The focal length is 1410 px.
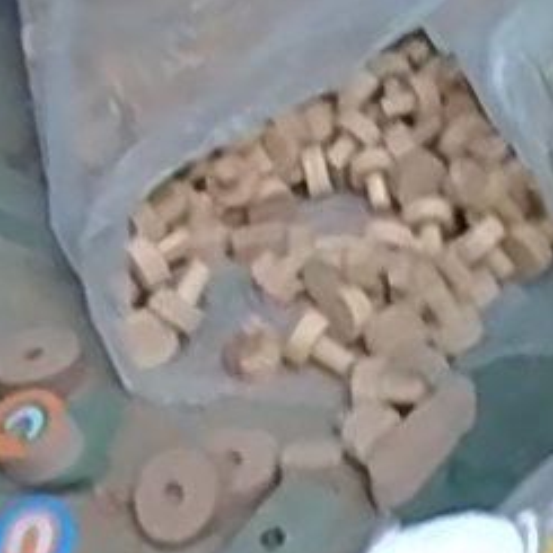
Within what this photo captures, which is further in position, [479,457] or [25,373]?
[25,373]

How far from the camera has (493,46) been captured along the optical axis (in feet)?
1.609

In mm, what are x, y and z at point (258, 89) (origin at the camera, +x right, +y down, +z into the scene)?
(-6, -62, 464)

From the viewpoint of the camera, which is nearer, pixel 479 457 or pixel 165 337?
pixel 479 457

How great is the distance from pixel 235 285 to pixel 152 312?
0.035 metres

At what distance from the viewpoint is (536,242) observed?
500mm

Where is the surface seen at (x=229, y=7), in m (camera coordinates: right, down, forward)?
(-0.016, -0.093, 0.491)

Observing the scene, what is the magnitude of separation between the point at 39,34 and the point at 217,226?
10.8 cm

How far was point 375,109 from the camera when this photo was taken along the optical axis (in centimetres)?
55.0

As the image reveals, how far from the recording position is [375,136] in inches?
21.56

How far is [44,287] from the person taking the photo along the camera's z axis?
0.541 metres

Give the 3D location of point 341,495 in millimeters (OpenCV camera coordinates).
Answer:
(20, 67, 432)

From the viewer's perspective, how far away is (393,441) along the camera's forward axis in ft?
1.463

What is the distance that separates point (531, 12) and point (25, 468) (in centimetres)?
22.8

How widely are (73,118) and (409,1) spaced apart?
0.133 metres

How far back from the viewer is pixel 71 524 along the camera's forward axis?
17.38 inches

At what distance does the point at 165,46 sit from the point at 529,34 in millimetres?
128

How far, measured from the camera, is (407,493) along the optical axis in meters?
0.438

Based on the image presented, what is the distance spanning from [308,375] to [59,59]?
15.7 cm

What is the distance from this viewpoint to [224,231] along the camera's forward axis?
0.519m
